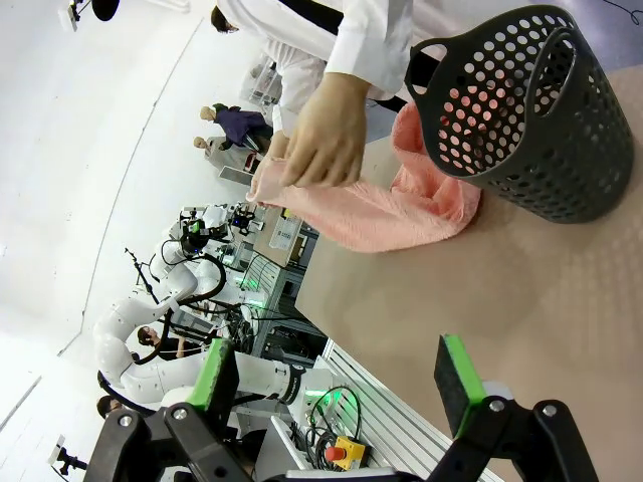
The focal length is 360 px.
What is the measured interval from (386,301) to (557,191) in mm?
482

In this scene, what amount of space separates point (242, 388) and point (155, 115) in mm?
3536

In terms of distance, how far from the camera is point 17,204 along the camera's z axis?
3091 mm

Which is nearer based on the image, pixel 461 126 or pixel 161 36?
pixel 461 126

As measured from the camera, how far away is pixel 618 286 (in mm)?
319

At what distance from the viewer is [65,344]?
3282mm

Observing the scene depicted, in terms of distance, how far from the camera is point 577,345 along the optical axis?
13.65 inches

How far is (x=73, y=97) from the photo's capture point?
3133 millimetres

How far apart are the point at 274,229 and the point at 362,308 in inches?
53.66

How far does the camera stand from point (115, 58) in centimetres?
321.6

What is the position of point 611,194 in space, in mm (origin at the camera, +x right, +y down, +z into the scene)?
(339, -63, 329)

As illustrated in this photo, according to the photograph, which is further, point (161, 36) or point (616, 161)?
point (161, 36)

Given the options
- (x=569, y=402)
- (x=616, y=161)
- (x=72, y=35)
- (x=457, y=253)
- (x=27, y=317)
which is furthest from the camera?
(x=27, y=317)

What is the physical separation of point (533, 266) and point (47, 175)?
4433 millimetres

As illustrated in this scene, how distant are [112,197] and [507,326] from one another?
159.78 inches

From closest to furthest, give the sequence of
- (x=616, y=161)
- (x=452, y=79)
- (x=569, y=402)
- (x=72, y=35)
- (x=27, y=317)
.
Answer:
(x=616, y=161), (x=569, y=402), (x=452, y=79), (x=72, y=35), (x=27, y=317)

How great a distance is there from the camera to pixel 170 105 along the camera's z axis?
11.685ft

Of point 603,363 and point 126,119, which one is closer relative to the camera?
point 603,363

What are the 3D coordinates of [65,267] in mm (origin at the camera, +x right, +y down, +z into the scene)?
(-2944, 226, 3424)

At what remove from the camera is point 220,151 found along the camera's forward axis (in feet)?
11.194

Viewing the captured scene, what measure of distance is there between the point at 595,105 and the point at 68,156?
438.2 centimetres

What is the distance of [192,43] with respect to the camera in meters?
3.498

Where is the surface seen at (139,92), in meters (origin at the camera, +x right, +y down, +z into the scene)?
(-2.033, -1.712, 3.405)
